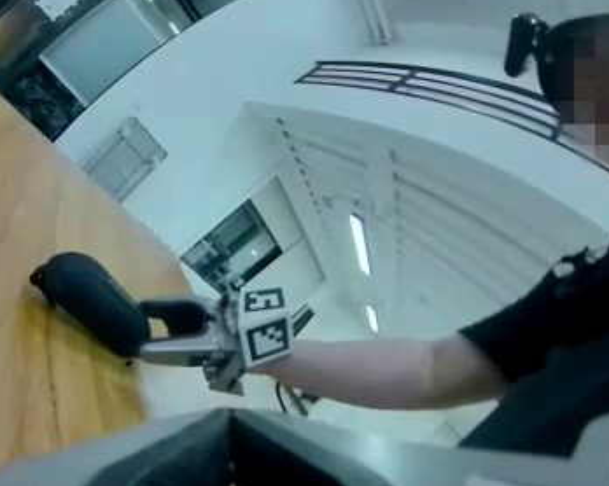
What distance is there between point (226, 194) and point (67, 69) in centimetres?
248.1

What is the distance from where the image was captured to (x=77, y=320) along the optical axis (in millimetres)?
224

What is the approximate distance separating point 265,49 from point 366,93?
149.6 cm

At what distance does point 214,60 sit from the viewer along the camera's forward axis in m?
2.635

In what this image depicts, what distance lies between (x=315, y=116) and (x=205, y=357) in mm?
2562

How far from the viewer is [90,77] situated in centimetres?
208.2

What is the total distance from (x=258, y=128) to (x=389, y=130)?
1942mm

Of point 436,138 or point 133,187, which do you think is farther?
point 133,187

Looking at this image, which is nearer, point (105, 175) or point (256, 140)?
point (105, 175)

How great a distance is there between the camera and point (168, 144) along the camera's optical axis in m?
2.735

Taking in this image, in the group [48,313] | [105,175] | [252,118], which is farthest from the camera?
[252,118]

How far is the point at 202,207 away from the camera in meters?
3.334

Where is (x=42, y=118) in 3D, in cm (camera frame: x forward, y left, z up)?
(170.4, 243.3, 139.6)

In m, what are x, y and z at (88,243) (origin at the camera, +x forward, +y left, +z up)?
(0.387, 0.398, 0.011)

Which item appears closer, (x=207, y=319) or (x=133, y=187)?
(x=207, y=319)

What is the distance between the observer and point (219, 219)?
3.569 metres

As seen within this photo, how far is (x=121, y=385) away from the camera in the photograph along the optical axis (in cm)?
23.0

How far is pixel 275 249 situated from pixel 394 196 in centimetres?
275.0

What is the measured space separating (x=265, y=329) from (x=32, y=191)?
1.562 ft

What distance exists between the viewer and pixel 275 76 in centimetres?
312.0

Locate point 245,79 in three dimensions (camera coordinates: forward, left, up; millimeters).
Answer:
(2936, 595, 1984)

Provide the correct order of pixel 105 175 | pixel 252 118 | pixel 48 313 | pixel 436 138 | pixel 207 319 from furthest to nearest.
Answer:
pixel 252 118 > pixel 105 175 > pixel 436 138 > pixel 207 319 > pixel 48 313

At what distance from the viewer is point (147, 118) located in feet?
8.122
